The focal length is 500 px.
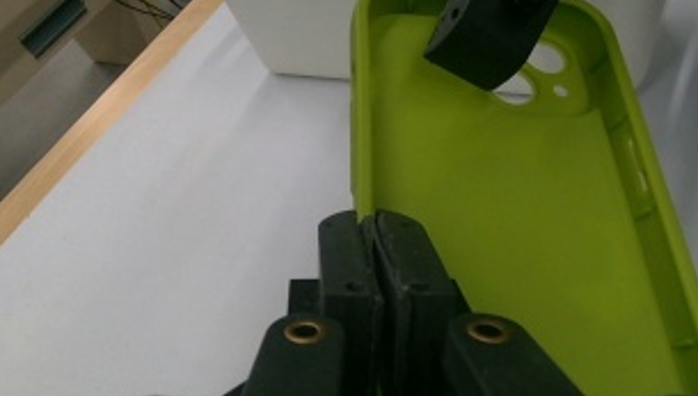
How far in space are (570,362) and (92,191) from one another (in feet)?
1.261

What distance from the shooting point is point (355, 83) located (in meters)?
0.120

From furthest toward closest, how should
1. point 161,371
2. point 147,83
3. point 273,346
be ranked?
point 147,83
point 161,371
point 273,346

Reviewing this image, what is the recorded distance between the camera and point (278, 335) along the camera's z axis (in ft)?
0.221

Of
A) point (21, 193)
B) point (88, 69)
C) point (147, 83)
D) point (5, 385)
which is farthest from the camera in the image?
point (88, 69)

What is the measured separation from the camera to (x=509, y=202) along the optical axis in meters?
0.115

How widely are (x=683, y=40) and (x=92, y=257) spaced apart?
0.392 m

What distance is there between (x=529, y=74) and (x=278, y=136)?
0.777 feet

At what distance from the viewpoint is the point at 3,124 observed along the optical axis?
189.1 cm

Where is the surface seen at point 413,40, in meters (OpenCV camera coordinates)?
(0.018, -0.045, 0.145)

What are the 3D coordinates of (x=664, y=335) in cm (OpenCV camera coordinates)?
(6.4, 2.8, 10.3)

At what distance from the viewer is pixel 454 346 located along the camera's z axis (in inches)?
2.59

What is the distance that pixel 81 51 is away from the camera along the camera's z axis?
2069 mm

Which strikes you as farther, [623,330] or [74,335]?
[74,335]

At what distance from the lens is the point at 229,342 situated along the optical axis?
0.262 m

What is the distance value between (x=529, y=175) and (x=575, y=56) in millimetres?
51

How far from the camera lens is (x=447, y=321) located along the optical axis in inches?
2.87

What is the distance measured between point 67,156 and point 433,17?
438mm

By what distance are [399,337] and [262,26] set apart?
0.322m

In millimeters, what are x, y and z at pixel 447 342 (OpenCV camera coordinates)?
(13, 20, 68)

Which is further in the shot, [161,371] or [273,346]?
[161,371]

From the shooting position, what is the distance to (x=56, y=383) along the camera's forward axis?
0.915 ft

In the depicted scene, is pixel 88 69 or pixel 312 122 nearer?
pixel 312 122
